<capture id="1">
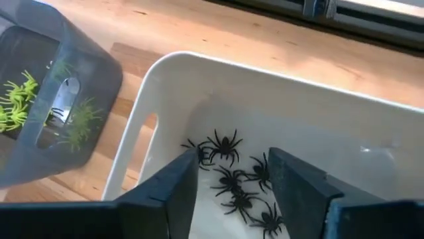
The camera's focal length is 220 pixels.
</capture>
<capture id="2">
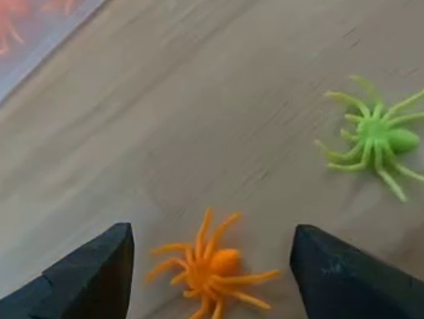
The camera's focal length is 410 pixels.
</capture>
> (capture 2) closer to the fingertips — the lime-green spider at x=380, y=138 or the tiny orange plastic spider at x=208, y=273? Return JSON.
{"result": "tiny orange plastic spider"}
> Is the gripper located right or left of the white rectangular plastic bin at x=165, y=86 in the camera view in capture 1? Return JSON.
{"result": "right"}
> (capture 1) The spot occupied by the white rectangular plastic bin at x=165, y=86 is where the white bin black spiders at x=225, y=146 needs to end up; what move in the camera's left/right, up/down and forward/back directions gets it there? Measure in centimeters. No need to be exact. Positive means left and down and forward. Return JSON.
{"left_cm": 4, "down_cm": -5, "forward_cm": -5}
